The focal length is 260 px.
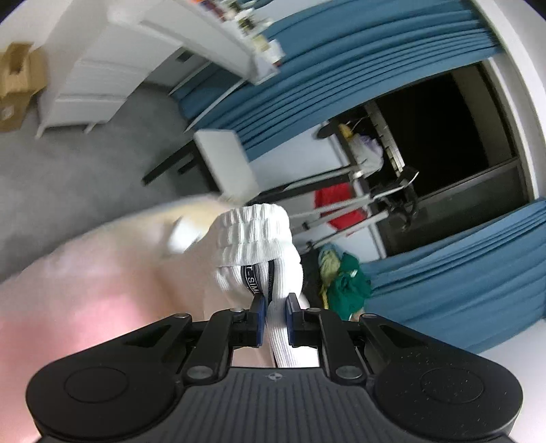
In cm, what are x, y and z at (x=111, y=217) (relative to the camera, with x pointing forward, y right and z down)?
(100.0, -75.7, -8.6)

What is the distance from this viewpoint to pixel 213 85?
163.1 cm

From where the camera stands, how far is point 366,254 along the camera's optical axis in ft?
6.071

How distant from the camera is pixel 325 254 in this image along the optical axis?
163.5cm

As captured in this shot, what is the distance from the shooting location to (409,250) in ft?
5.981

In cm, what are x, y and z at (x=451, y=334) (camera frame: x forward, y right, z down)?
(172.4, 153.2, 86.1)

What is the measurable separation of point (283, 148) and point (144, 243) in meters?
1.565

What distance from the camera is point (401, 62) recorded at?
1268mm

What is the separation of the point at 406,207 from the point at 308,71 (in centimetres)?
110.5

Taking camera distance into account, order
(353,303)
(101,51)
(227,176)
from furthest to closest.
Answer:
(353,303) → (227,176) → (101,51)

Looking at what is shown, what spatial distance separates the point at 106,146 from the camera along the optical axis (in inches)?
41.80

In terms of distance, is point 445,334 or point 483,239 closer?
point 483,239

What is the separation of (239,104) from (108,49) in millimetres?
1214

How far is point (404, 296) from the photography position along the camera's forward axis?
1.752 m

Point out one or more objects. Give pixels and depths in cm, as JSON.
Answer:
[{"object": "white shelf", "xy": [212, 30], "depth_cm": 74.2}]

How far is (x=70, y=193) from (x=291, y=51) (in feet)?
5.217

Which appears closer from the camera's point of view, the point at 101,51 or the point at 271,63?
the point at 101,51

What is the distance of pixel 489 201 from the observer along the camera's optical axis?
1506 mm
